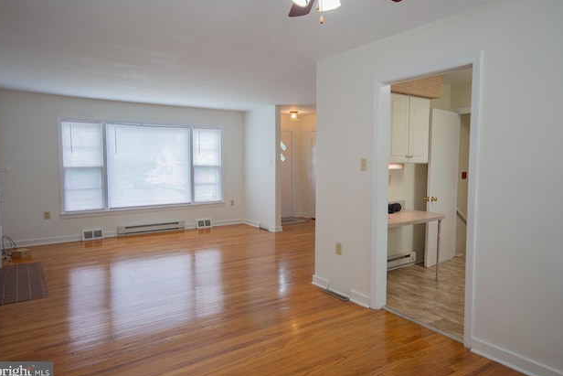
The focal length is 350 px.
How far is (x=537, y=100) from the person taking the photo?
2.10 meters

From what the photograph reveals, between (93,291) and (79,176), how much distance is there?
3033 millimetres

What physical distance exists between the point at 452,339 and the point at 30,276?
448 cm

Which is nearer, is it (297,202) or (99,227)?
(99,227)

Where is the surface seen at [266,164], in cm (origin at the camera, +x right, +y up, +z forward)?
(-30, 48, 696)

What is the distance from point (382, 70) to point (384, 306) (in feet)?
7.01

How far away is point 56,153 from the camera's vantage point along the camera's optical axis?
5.72 meters

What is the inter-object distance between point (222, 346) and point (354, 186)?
5.93 ft

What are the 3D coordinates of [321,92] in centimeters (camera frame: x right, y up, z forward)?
(42, 100, 365)

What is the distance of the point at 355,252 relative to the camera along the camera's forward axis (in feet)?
11.0

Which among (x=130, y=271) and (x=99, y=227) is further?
(x=99, y=227)

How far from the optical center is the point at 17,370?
227 centimetres

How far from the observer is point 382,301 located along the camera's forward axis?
3.22 metres

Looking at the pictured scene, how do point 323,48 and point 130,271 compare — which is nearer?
point 323,48

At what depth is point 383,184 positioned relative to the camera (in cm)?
313

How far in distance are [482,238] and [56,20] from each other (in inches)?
137

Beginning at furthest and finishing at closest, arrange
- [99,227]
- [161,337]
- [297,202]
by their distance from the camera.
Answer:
[297,202] > [99,227] > [161,337]

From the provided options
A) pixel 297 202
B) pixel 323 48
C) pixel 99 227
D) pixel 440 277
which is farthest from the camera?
pixel 297 202

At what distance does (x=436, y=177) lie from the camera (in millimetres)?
4420

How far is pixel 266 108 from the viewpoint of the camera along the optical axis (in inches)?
269

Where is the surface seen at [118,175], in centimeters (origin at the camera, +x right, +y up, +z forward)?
(-296, 23, 628)

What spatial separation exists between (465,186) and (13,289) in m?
5.80

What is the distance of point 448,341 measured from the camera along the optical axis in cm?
260
